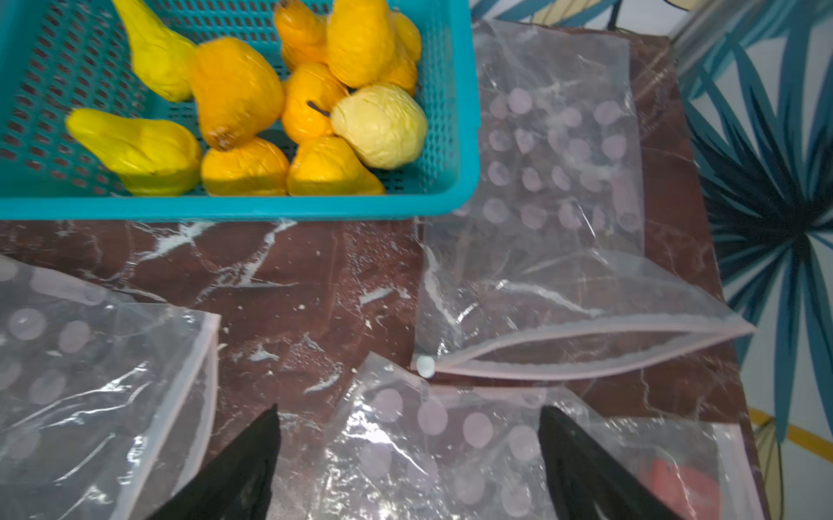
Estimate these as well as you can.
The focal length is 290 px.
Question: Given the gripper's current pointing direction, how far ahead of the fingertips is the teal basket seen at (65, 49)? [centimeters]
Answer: About 23.3 centimeters along the axis.

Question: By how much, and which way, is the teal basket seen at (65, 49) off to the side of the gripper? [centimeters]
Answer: Just about 29.9 centimeters left.

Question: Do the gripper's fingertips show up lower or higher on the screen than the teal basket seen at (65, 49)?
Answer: The gripper's fingertips are lower in the frame.

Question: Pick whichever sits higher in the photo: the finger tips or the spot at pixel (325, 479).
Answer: In the photo, the finger tips appear higher than the spot at pixel (325, 479).

